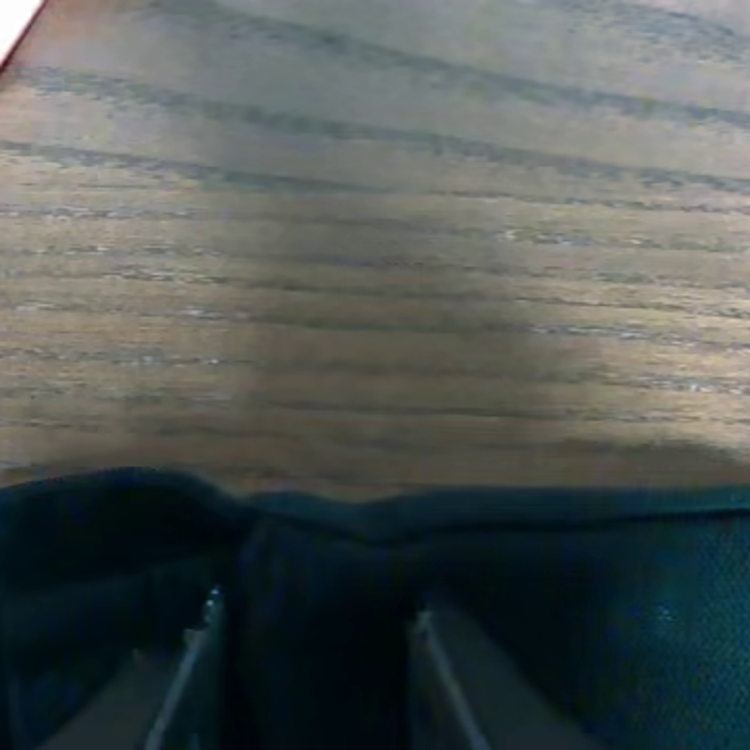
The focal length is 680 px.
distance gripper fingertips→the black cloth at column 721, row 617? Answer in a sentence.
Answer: From the fingertips, the distance to the black cloth at column 721, row 617 comes to 0.063 m.
